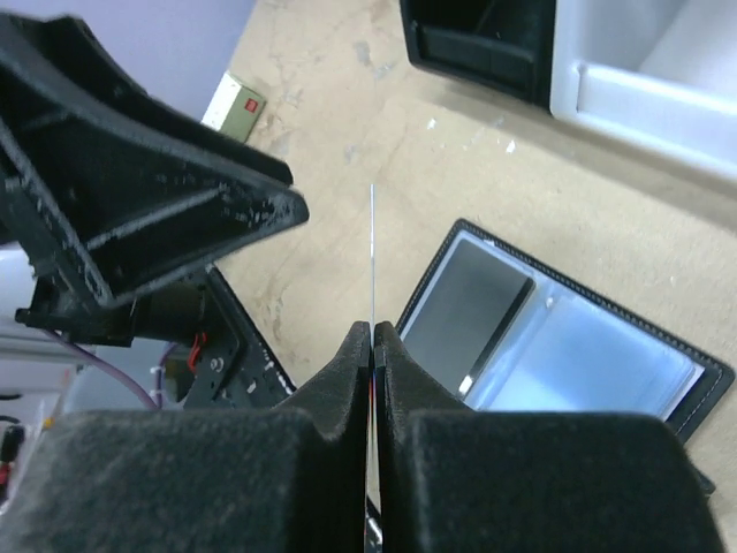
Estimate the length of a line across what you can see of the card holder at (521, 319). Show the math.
Real size ~ 15.5 cm
Opposite edges: (418, 285), (690, 435)
Size in the image = sqrt((690 - 418)**2 + (435 - 285)**2) = 311 px
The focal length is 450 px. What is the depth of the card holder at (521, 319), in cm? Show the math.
Depth = focal length * real size / size in the image = 450 * 15.5 / 311 = 22.4 cm
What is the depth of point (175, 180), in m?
0.162
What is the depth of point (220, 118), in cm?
49.4
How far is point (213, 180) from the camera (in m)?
0.166
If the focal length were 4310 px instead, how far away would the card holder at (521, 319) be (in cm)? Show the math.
Depth = focal length * real size / size in the image = 4310 * 15.5 / 311 = 214.8 cm
